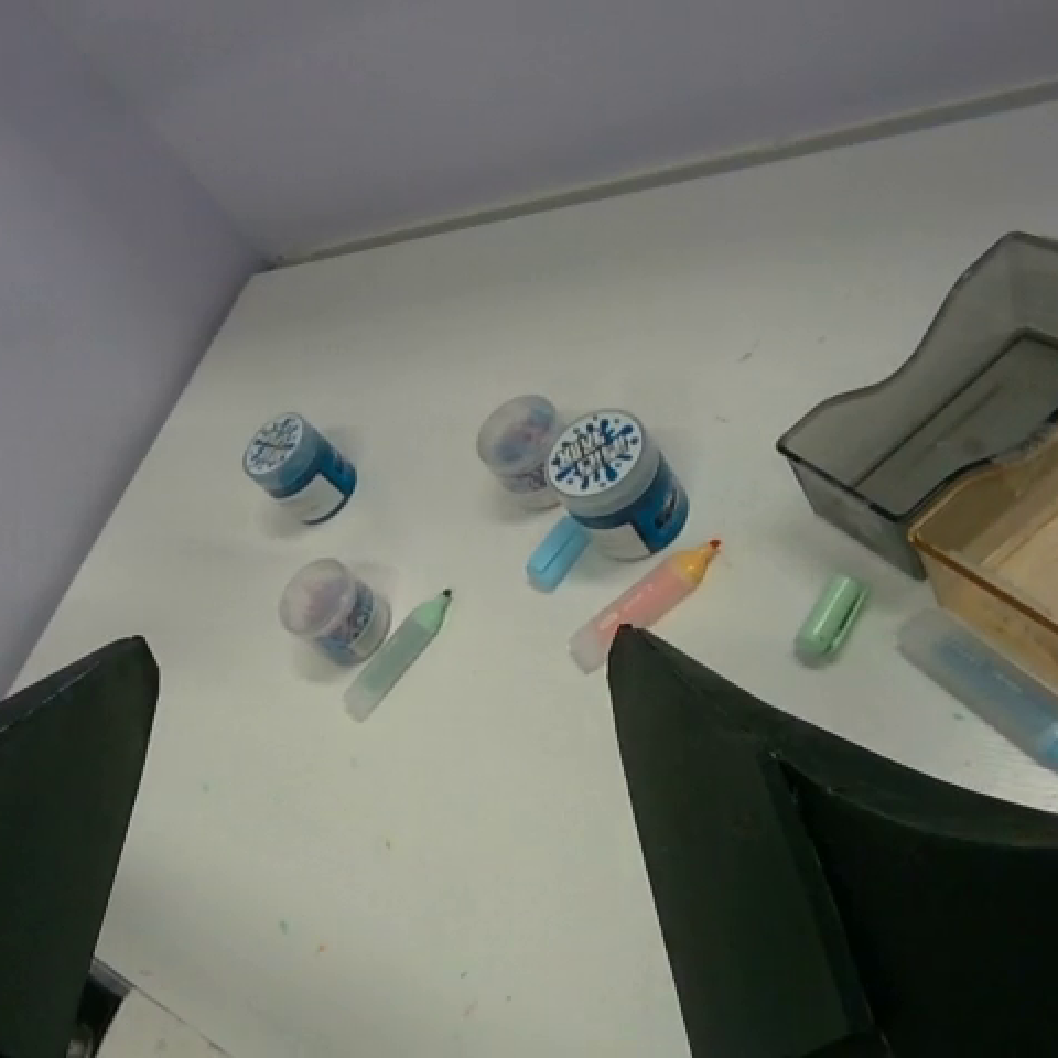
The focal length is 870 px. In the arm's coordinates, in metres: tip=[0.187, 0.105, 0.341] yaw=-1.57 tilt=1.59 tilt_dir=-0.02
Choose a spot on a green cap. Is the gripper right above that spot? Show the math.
Green cap: at (832, 618)
Where the gripper would land: (830, 1020)
Offset right in the picture ~ 0.058 m
Offset up in the picture ~ 0.163 m
Picture right, in the arm's axes = (cos(yaw), sin(yaw)) = (cos(-1.57), sin(-1.57)) = (0.001, -1.000)
Picture up, in the arm's axes = (-sin(yaw), cos(yaw)) = (1.000, 0.001)
Move = offset right * picture right + offset up * picture up = 0.058 * (0.001, -1.000) + 0.163 * (1.000, 0.001) = (0.163, -0.058) m
Goal = tip + move = (0.187, 0.105) + (0.163, -0.058) = (0.350, 0.047) m
Length of the move = sqrt(0.163**2 + (-0.058)**2) = 0.173 m
Lined up (within 0.02 m)? 0.173 >= 0.02, so no
